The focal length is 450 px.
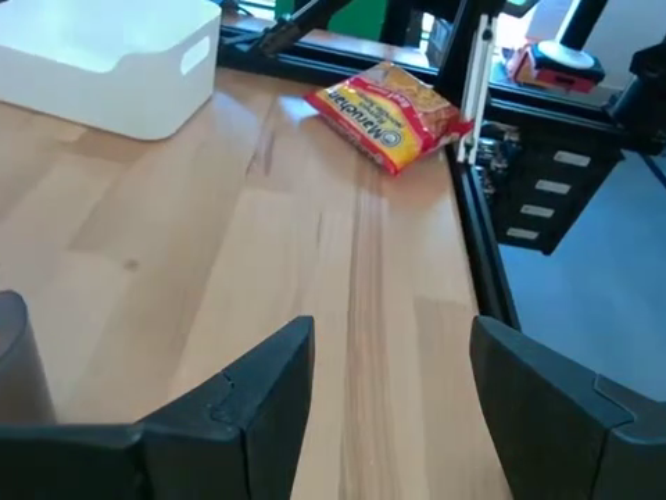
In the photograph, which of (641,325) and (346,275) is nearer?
(346,275)

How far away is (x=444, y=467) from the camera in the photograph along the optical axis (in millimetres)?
239

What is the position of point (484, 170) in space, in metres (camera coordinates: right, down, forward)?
(0.208, -0.109, 0.608)

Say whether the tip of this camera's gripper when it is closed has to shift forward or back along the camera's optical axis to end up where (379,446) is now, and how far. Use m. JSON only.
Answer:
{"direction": "forward", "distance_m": 0.132}

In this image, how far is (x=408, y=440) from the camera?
246 millimetres

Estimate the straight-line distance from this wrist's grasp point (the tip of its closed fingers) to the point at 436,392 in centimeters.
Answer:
18.1

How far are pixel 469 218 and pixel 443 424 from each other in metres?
0.198

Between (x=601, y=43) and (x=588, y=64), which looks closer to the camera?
(x=588, y=64)

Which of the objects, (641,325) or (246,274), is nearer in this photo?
(246,274)

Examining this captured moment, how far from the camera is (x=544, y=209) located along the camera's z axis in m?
0.608

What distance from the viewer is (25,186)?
0.333 meters

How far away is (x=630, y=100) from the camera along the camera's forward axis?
53.1 cm

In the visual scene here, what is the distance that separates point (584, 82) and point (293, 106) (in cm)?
236.5

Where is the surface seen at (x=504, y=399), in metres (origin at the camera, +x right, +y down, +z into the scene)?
(0.033, 0.029, 0.085)

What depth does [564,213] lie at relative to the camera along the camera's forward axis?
0.609 m

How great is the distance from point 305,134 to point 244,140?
2.49 inches

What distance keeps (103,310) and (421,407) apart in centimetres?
19.8

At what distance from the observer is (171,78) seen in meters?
0.370

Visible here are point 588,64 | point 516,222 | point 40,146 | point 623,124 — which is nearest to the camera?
point 40,146

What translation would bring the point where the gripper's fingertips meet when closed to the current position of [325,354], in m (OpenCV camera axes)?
(-0.019, 0.044, 0.167)

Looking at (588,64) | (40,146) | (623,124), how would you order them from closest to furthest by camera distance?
1. (40,146)
2. (623,124)
3. (588,64)

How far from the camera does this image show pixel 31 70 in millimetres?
372

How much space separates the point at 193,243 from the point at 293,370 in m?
0.257

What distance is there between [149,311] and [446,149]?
0.346 meters

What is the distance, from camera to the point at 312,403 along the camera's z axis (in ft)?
0.827

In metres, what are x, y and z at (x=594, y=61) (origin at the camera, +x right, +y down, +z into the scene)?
(1.373, -0.987, 2.299)

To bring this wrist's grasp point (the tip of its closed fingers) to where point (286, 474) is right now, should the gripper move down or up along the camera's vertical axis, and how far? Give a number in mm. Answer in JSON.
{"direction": "down", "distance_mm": 20}
